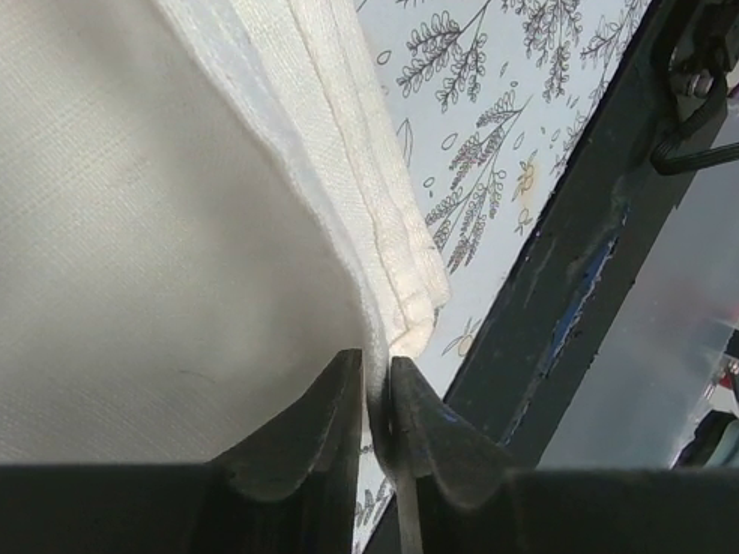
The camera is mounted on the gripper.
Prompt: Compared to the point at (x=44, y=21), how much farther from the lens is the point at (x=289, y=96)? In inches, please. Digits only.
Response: 1.5

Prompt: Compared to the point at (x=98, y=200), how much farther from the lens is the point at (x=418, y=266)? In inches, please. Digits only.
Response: 2.8

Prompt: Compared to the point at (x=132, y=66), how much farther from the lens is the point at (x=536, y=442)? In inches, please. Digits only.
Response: 8.2

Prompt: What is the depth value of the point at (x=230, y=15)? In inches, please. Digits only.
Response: 4.4

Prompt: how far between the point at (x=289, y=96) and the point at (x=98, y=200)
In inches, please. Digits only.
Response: 1.8

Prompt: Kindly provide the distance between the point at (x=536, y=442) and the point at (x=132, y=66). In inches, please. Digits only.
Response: 10.8

